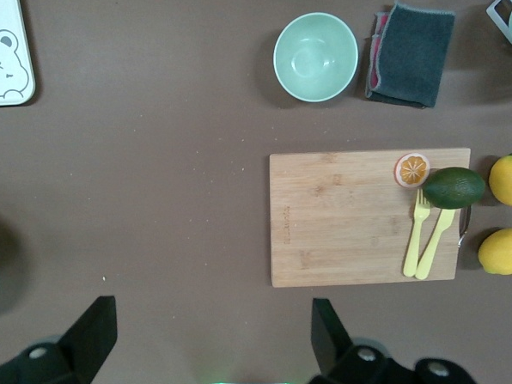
Q1. What vertical jog, in the end effector's frame, puts the fingertips in line with the green bowl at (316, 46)? Roughly is fine. Say it as you would aloud.
A1. up by twenty-three centimetres

Q2. Figure out the distance from the fingertips to the cutting board at (341, 213). Roughly is fine. Say it as you would aloud.
A2. forty-four centimetres

Q3. Camera distance of the green bowl? Roughly is fine. Say it as you would aloud.
A3. fifty centimetres

Q4. Does the green bowl lie left or right of the jaws?
A4. right

